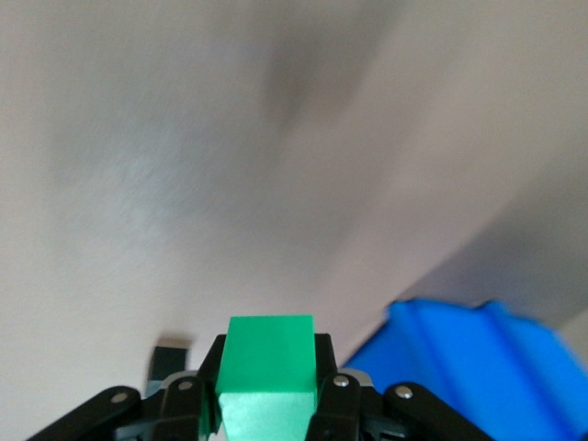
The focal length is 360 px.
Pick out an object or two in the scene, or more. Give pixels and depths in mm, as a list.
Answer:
- green cube [270, 354]: 131 mm
- blue bin [469, 367]: 315 mm
- black cube [171, 357]: 348 mm

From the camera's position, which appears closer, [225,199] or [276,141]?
[276,141]

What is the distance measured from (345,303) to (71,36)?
0.300 metres

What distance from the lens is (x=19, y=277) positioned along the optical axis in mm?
262

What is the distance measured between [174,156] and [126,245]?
0.086 metres

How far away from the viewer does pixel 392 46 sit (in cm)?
19.4

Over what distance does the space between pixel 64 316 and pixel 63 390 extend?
0.143 meters

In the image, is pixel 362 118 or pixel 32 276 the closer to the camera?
pixel 362 118

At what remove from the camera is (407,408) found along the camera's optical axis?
100 mm

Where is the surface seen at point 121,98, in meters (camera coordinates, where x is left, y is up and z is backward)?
(0.093, 0.066, -0.188)

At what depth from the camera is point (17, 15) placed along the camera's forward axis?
157mm

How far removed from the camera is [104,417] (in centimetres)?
9.8

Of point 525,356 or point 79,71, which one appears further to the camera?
point 525,356

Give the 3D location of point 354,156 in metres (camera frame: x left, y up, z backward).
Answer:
(-0.039, 0.044, -0.239)

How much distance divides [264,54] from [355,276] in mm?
211

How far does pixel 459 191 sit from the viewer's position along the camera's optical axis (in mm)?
278

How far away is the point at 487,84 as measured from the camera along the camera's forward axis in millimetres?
219

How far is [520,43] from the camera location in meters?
0.205
